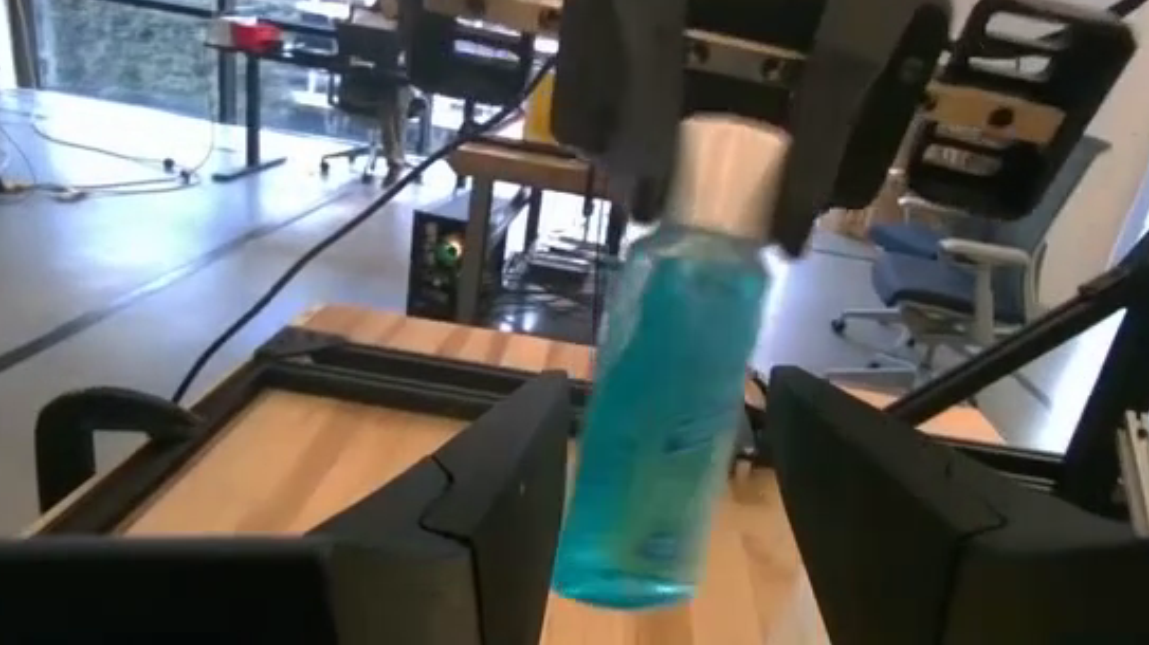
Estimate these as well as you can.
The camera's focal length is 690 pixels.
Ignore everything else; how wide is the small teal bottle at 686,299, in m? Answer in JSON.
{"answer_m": 0.025}
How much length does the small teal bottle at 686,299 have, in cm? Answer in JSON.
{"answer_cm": 8.6}
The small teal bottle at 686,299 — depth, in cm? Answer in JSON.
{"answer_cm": 11.4}
